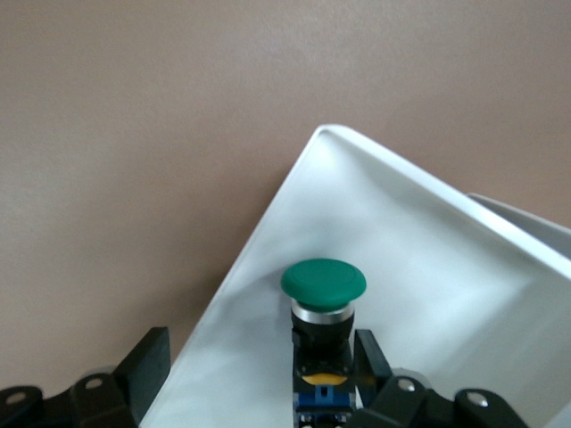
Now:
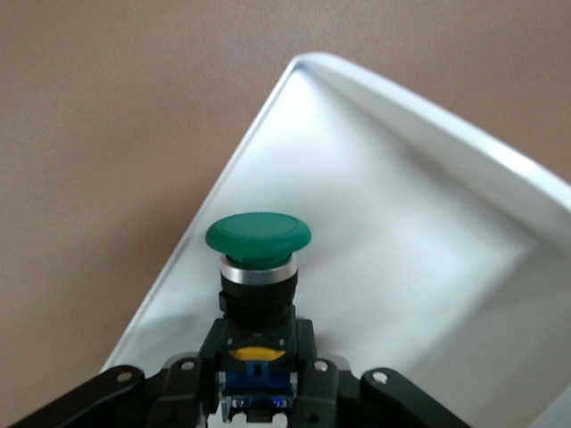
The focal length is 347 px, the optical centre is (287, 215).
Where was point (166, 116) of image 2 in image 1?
[204, 154]
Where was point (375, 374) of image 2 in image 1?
on the gripper
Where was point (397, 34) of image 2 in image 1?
[410, 74]
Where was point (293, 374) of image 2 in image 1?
moved
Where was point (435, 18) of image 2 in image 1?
[446, 58]
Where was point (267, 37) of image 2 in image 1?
[292, 82]
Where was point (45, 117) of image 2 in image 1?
[102, 158]
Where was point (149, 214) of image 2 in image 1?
[190, 239]
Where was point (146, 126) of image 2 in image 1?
[187, 163]
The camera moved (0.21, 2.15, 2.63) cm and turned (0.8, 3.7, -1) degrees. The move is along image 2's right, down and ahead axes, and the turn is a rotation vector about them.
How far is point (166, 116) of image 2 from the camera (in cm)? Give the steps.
Same point in image 1: (204, 154)
Lens distortion: small
With the camera's turn undone = (204, 154) rotated by (-0.8, -3.7, 1) degrees = (181, 156)
Disparity in y = 156 - 116 = 40 px
Pixels from centre = 156 - 215 = -59 px
Depth = (focal length × move down - pixels from centre × move ahead) / disparity = (347 × 2.15 - (-59) × 2.63) / 40 = (746.05 - (-155.17)) / 40 = 901.22 / 40 = 22.5 cm
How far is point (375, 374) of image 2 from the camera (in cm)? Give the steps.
Same point in image 1: it moves with the camera, so can't triangulate
Depth by eye ≈ 11.0 cm
